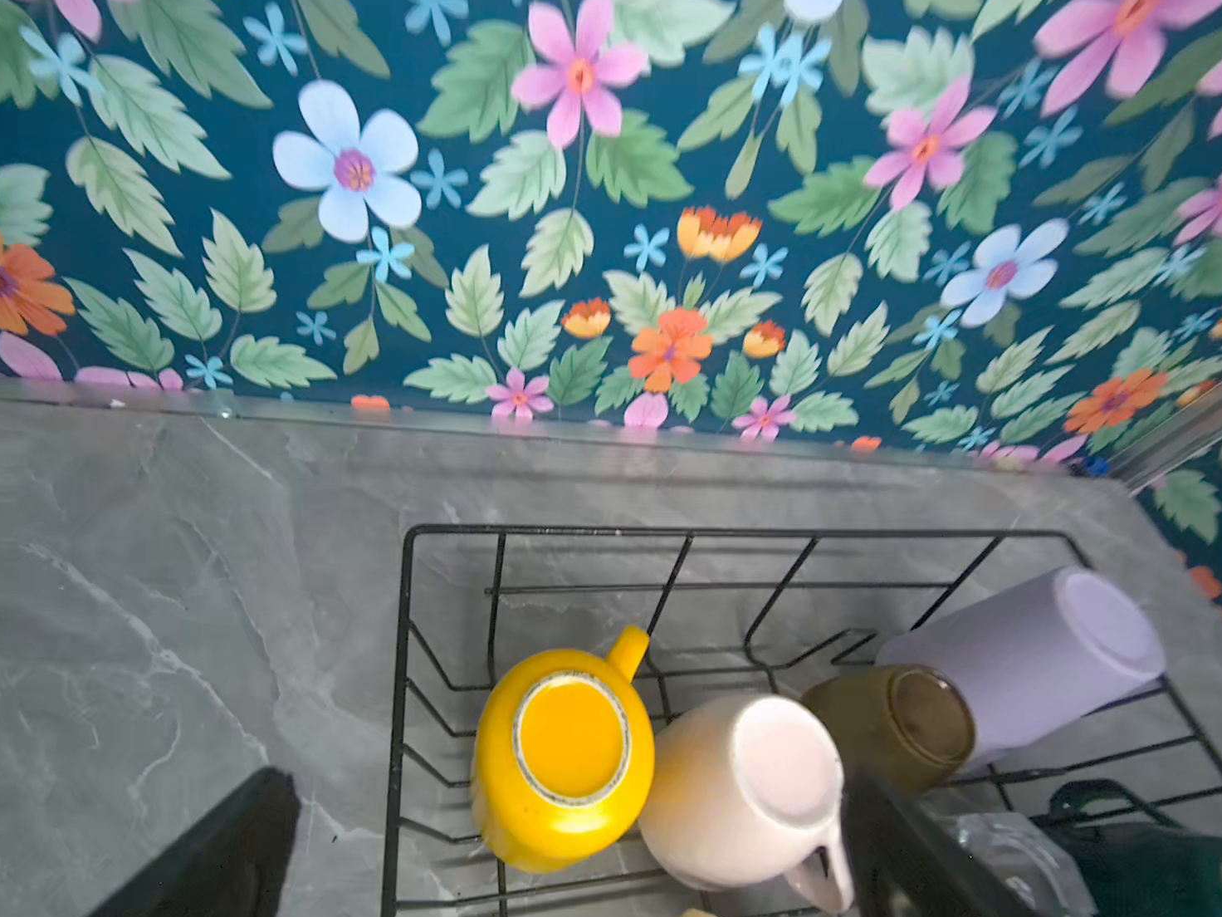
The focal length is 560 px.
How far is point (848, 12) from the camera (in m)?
0.31
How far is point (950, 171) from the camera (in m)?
0.39
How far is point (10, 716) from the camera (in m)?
0.31
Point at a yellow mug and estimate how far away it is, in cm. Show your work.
Location: (560, 776)
Endpoints: (474, 755), (653, 747)
Size in pixels = √((653 − 474)² + (755 − 747)²) = 179 px
Physical size ≈ 7.8 cm
Depth = focal length × physical size / size in pixels = 560 × 7.8 / 179 = 24.4 cm
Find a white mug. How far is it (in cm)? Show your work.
Location: (743, 803)
Endpoints: (741, 886), (775, 695)
Size in pixels = √((775 − 741)² + (886 − 695)²) = 194 px
Physical size ≈ 8.7 cm
Depth = focal length × physical size / size in pixels = 560 × 8.7 / 194 = 25.1 cm
